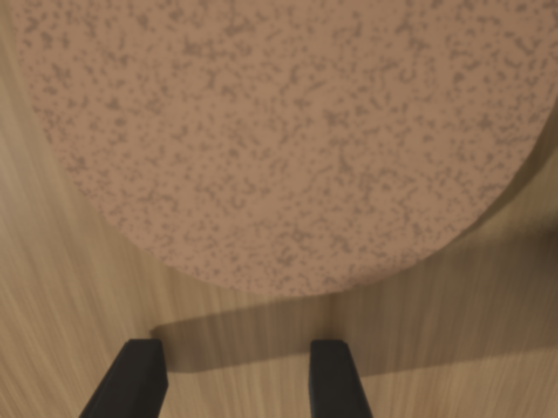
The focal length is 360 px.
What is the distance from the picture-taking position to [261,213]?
0.075 meters

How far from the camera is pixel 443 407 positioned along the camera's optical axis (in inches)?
4.20

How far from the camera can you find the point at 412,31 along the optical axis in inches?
2.36

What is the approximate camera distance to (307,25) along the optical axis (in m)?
0.060

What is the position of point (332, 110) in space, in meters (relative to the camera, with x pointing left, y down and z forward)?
(-0.010, -0.018, 0.066)

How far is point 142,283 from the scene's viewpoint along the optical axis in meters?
0.089

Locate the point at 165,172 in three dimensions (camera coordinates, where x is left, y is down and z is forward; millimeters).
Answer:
(23, -7, 72)

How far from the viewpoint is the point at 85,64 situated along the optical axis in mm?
63

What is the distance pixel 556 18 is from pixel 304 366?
0.095m

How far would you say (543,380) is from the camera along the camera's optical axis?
101mm

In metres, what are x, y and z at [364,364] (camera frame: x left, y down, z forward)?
(-0.024, 0.044, 0.100)

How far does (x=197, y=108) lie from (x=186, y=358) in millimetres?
70

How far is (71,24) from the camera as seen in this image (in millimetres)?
61

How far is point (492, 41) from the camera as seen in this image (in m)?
0.060
